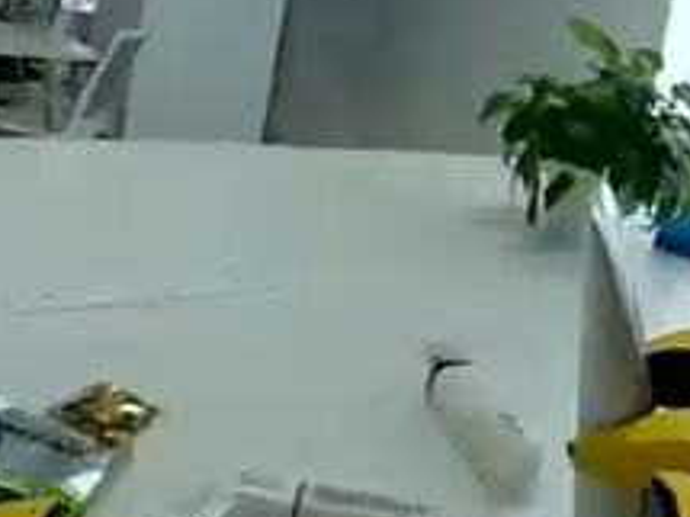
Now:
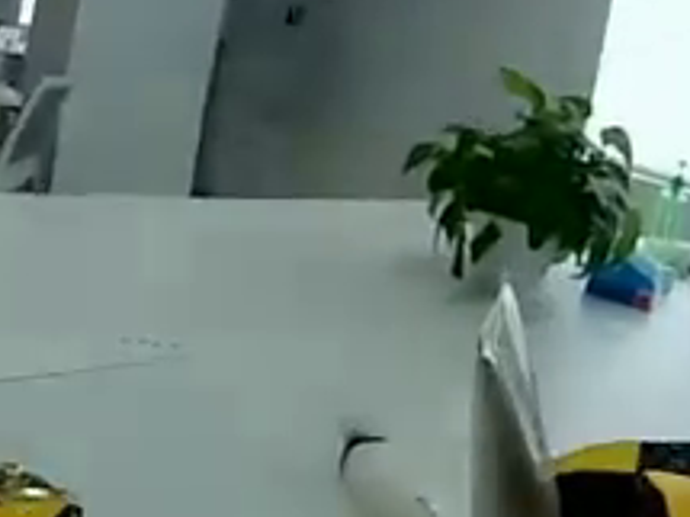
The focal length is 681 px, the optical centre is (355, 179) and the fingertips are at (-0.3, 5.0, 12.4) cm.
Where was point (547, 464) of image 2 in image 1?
[643, 343]
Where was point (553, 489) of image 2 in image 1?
[646, 370]
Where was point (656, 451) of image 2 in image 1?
out of view
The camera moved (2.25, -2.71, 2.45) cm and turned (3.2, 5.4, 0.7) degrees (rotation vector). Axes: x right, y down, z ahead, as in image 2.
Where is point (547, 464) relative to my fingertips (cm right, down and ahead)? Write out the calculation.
In image 1: (643, 343)
Lens distortion: too large to triangulate
Depth: about 15.5 cm
Right of the camera: about 4.8 cm
Down from the camera: about 7.1 cm
From the fingertips = (right, down, depth) - fingertips = (4.8, 7.1, 15.5) - (-0.3, 5.0, 12.4) = (5.1, 2.1, 3.1) cm
Between the fingers? no
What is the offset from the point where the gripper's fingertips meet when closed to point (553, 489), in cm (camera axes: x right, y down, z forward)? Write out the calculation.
In image 1: (646, 370)
Lens distortion: too large to triangulate
Depth: about 15.5 cm
Right of the camera: about 5.0 cm
Down from the camera: about 7.9 cm
From the fingertips = (right, down, depth) - fingertips = (5.0, 7.9, 15.5) - (-0.3, 5.0, 12.4) = (5.3, 2.9, 3.1) cm
Between the fingers? no
